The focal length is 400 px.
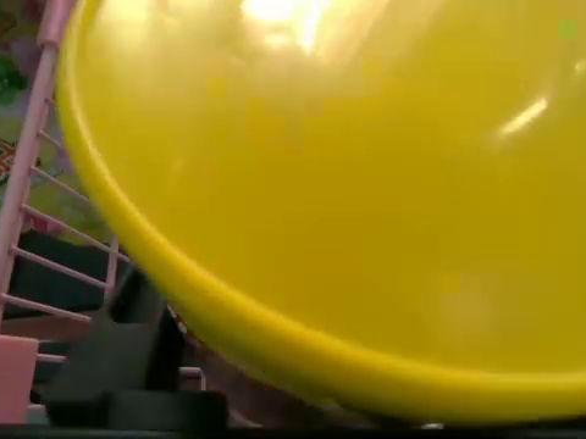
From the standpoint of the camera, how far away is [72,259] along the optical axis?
40.8cm

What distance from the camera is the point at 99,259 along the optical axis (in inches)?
15.71

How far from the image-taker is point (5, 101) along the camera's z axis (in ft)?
0.87

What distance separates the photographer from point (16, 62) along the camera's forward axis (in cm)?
25.5

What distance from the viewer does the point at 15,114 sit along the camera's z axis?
26.7 centimetres

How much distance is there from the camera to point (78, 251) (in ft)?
1.34

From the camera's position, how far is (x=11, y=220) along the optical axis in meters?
0.16

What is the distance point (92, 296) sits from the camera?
387 mm

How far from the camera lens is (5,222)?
0.16 metres
